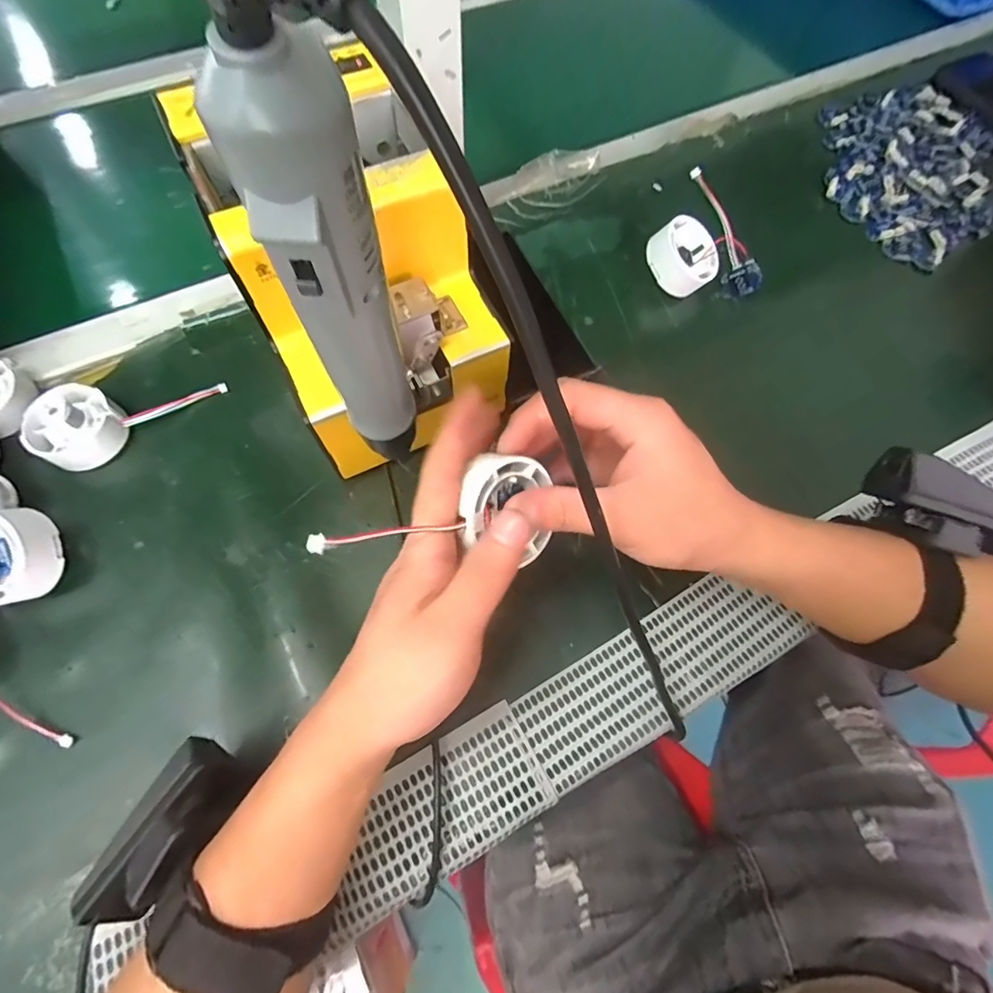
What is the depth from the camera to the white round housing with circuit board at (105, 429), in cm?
34.5
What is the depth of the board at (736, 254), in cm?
39.5
